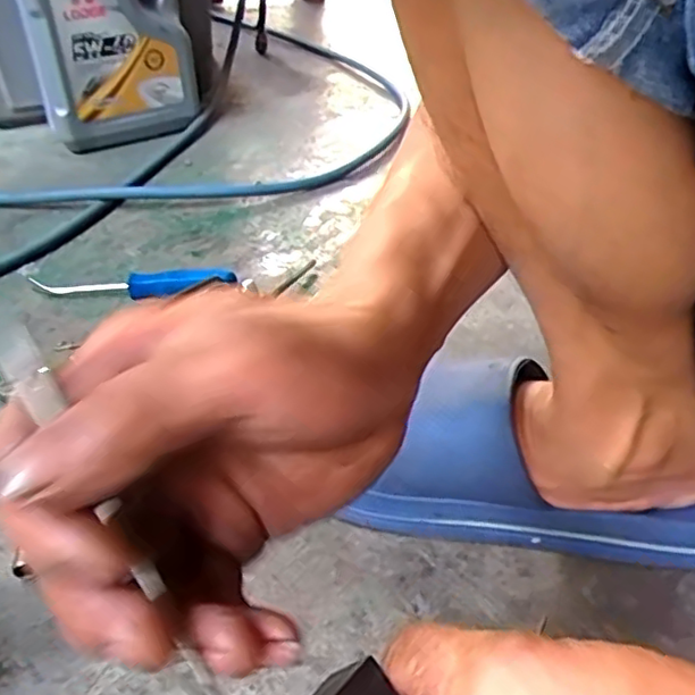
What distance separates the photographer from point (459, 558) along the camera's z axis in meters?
0.423

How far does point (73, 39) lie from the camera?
0.862m

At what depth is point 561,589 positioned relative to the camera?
0.402 meters

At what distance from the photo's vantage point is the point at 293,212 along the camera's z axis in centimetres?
79.4

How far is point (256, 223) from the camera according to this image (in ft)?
2.567

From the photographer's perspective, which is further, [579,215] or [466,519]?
[466,519]

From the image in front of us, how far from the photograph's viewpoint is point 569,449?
1.240ft

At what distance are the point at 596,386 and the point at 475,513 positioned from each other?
0.400 ft

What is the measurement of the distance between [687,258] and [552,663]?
0.466 ft

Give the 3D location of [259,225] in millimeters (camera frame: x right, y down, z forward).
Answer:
(-98, -135, 778)

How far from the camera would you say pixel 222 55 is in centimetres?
122.5

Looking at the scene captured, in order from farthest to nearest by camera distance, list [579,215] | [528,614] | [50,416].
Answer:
[528,614] → [579,215] → [50,416]

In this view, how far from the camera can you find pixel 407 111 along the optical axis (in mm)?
1030

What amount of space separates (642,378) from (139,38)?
81.4 centimetres

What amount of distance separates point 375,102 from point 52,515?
105.5 cm

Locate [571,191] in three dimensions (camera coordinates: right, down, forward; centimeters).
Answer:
(6.5, -4.6, 20.7)

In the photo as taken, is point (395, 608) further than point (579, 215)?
Yes

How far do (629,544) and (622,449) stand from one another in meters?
0.083

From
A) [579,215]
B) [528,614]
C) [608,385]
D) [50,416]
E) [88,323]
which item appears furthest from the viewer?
[88,323]

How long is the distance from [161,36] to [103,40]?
74 mm

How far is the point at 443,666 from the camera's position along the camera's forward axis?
170mm

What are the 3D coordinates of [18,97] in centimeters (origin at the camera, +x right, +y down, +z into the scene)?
(-48.2, -36.7, 102.6)
